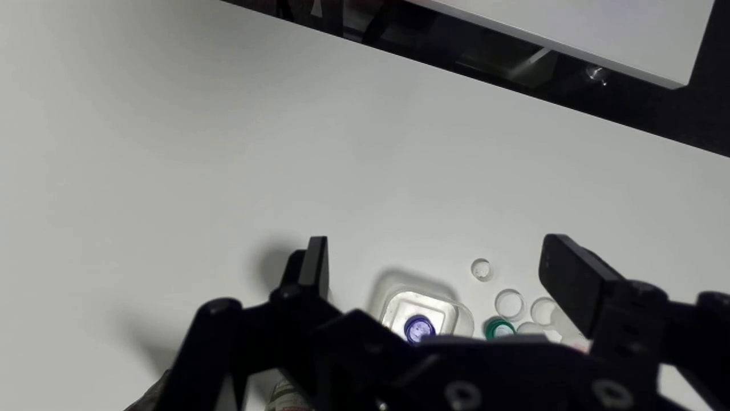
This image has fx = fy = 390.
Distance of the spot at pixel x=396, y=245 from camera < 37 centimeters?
no
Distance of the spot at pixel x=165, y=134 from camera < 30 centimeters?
no
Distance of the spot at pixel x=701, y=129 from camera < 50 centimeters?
no
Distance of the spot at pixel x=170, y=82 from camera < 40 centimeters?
no
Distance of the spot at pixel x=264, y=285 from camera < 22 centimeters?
no
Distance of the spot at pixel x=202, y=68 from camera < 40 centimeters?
no
